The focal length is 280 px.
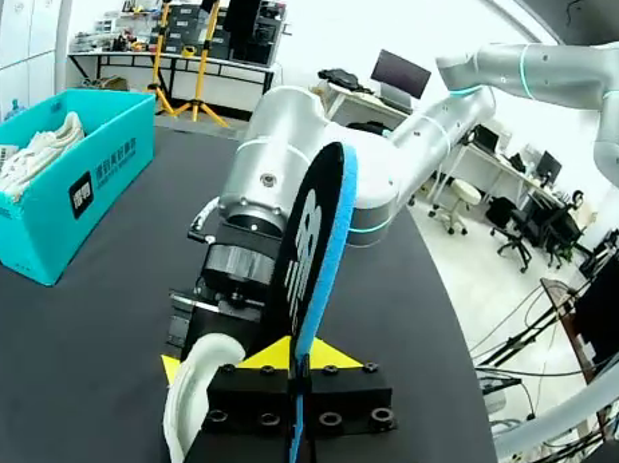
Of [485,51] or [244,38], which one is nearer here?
[485,51]

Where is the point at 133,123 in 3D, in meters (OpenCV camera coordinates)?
(-0.327, -0.202, 0.426)

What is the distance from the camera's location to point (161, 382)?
254 mm

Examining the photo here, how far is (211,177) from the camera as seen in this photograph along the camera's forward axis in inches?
23.14

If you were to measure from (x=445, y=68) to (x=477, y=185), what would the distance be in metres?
3.669

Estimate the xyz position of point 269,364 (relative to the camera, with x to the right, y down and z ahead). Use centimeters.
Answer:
(-1.3, 4.6, 9.0)

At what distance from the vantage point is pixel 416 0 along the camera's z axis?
2.061 metres

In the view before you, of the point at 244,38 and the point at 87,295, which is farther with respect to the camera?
the point at 244,38

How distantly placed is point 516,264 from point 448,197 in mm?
1157

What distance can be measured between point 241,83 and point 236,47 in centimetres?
75.8

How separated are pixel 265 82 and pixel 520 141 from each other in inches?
134.56

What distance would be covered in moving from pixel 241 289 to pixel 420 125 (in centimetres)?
37.9

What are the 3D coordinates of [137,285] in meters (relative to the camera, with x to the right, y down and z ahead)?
(-0.238, 0.076, 0.336)

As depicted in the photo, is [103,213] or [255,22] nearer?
[103,213]

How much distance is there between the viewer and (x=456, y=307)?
1.688 meters

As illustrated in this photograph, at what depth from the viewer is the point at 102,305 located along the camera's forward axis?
290mm

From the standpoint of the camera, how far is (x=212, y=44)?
6.674ft

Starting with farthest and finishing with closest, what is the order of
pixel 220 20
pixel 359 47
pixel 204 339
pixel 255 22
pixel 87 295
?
pixel 359 47, pixel 220 20, pixel 255 22, pixel 87 295, pixel 204 339

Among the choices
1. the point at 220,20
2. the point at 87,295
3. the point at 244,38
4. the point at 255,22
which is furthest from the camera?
the point at 220,20

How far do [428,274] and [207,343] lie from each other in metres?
0.485

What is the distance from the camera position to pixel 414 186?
0.419 meters

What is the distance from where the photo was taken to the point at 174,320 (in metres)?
0.251

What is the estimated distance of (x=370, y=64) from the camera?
2545mm
